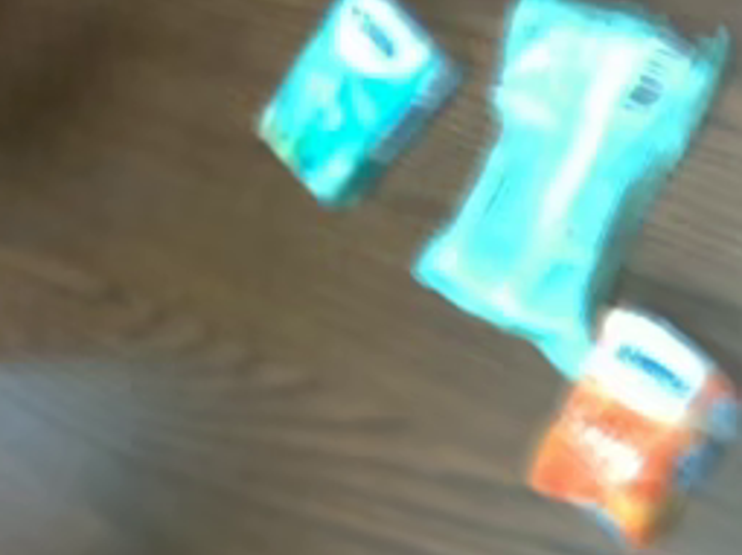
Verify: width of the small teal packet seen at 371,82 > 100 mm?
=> no
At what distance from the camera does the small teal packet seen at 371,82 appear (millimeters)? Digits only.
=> 357
